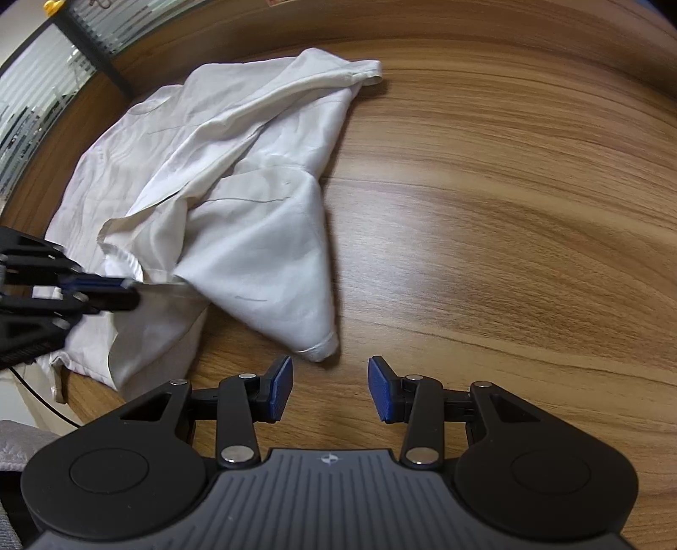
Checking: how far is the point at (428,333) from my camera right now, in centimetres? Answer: approximately 18.4 cm
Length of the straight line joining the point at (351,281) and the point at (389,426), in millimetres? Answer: approximately 96 mm
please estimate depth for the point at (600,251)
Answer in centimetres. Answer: approximately 16.1 cm
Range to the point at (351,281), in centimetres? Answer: approximately 21.0 cm
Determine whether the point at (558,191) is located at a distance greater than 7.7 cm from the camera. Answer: yes
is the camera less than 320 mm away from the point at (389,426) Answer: yes
